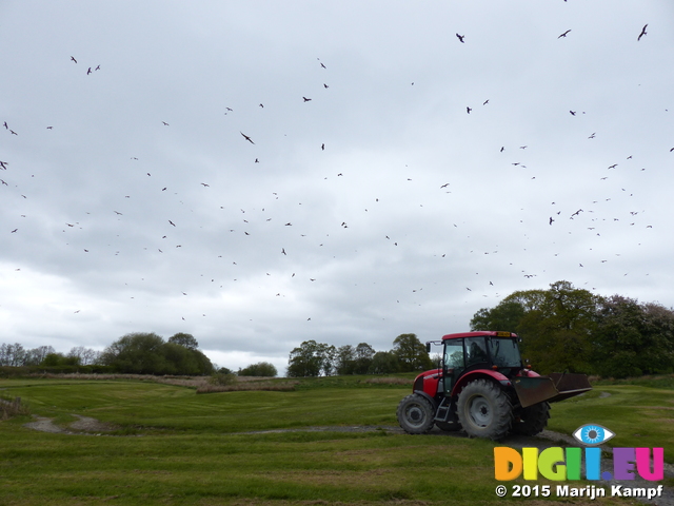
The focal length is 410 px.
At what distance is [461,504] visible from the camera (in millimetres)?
6355

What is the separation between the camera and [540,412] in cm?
1243

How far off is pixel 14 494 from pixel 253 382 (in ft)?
163

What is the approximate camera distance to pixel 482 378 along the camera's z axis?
11.8 metres

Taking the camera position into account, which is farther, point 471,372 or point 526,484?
point 471,372

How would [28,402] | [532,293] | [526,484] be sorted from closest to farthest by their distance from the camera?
[526,484], [28,402], [532,293]

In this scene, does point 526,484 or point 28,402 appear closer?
point 526,484

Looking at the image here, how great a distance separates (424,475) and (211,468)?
4657 mm

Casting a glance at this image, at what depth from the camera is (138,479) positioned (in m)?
8.06

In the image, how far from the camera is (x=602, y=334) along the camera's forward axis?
162 ft

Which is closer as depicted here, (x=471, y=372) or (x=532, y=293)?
(x=471, y=372)

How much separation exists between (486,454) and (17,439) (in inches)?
594

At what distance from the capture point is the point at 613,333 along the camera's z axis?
48.7m

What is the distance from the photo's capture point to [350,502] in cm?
652

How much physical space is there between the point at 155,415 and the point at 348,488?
19.7m

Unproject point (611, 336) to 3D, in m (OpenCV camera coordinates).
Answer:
(33.19, 10.13, 49.12)

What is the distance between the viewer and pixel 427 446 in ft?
34.9

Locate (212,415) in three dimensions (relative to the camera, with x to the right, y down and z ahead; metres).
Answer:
(-7.19, 9.38, 23.41)

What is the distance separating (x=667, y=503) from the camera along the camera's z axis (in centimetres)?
686

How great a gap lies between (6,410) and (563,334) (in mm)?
50773

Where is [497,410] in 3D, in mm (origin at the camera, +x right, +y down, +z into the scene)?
(4338, 4253, 10969)

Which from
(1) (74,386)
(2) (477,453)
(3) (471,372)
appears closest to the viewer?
(2) (477,453)

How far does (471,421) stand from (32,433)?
53.3 feet
